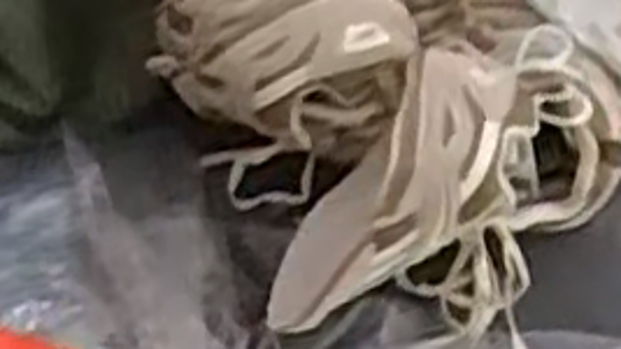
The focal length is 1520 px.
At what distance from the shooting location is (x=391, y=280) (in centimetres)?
105.4

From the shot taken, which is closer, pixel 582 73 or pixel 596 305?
pixel 582 73

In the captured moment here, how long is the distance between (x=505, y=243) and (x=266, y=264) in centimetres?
18.1

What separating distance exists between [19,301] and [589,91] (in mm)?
420

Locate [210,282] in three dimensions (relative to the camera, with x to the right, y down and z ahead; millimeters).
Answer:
(-74, 80, 1139)

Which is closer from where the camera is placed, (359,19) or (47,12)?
(359,19)

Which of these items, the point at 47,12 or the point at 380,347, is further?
the point at 47,12

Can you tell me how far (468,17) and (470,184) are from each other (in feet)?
0.724

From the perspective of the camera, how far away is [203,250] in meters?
1.123

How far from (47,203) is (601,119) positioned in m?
0.406

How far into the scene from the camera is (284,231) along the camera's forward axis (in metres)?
1.132

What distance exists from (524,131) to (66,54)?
17.30 inches

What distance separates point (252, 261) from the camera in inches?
44.33

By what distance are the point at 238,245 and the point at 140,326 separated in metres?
0.099

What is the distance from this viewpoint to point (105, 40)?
1258 millimetres

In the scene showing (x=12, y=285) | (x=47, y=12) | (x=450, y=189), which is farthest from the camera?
(x=47, y=12)

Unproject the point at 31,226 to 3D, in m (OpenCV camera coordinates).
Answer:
(-0.205, 0.039, 1.113)

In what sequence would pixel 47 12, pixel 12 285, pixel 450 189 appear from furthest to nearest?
1. pixel 47 12
2. pixel 12 285
3. pixel 450 189

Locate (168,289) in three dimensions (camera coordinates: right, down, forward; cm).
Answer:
(-10.1, 8.2, 108.7)

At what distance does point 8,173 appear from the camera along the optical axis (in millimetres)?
1205

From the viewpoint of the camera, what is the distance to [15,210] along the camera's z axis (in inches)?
44.21

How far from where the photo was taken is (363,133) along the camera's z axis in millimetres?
1110

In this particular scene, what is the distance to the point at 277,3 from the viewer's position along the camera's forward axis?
3.582 feet
